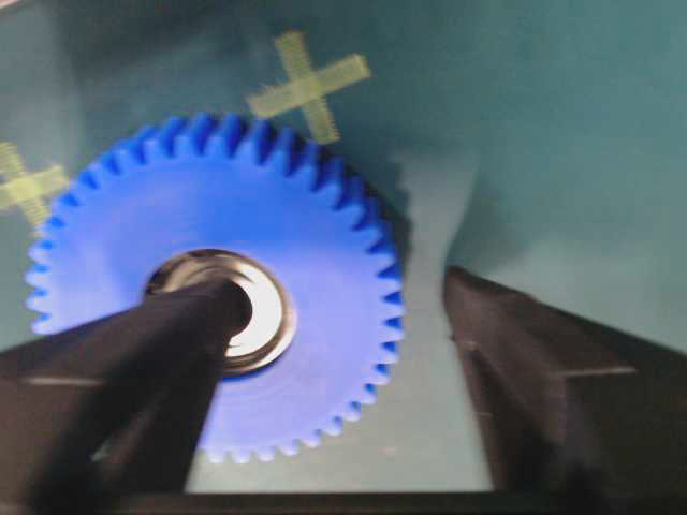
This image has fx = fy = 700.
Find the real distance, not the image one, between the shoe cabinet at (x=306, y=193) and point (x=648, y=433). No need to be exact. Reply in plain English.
I'd need a view that shows the shoe cabinet, and this one doesn't.
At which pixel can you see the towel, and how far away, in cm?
This photo doesn't show any towel.
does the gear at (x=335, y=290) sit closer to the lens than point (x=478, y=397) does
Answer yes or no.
No
